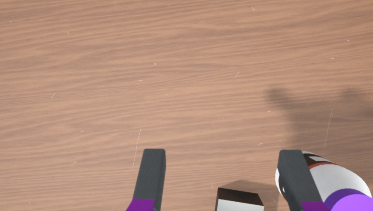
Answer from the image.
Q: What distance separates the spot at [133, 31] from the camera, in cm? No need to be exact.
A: Around 31 cm.
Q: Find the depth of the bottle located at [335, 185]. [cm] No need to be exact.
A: Around 20 cm.
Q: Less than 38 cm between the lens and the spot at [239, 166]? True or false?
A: True.
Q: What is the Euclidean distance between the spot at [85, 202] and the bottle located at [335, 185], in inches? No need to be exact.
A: Around 8 in.
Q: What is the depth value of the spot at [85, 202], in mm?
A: Around 309 mm.
